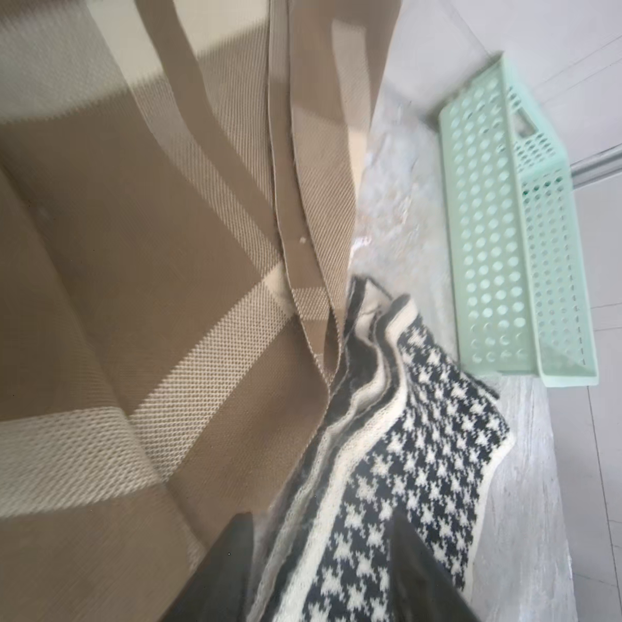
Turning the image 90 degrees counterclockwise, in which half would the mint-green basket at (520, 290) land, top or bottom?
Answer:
top
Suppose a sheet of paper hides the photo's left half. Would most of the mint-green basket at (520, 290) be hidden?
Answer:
no
